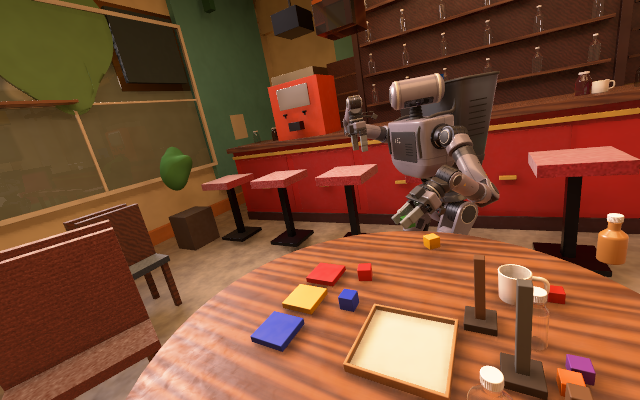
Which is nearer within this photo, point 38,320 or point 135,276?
point 38,320

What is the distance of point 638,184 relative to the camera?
2.163 m

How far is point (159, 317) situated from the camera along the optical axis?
2.295 meters

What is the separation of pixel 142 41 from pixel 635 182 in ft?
18.268

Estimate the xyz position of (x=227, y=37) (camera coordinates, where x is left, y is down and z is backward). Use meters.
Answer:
(1.698, -2.983, -5.165)

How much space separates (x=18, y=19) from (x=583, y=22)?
570.6cm

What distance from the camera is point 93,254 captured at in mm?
1316

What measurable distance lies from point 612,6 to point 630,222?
7.223ft

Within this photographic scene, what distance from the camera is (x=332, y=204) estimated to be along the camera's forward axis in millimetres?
3575

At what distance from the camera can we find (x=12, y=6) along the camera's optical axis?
9.277 feet

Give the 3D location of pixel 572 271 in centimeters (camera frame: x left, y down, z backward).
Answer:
(-71.4, 20.2, -79.5)

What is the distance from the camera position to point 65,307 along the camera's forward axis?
1.271 m

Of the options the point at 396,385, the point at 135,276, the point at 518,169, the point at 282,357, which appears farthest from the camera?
the point at 518,169

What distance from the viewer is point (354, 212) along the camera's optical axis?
2670 millimetres

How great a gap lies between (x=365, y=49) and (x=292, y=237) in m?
2.873

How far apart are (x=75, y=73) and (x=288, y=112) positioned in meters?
2.477

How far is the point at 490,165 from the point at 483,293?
7.723 feet

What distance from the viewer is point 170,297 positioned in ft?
8.422

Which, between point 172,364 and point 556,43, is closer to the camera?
point 172,364

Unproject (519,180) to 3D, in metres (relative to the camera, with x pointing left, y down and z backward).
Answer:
(-1.787, -0.175, -2.520)

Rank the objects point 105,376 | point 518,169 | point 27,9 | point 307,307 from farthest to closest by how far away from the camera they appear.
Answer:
point 27,9, point 518,169, point 105,376, point 307,307

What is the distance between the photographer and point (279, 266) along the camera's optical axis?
1124 millimetres

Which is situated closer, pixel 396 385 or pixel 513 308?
pixel 396 385
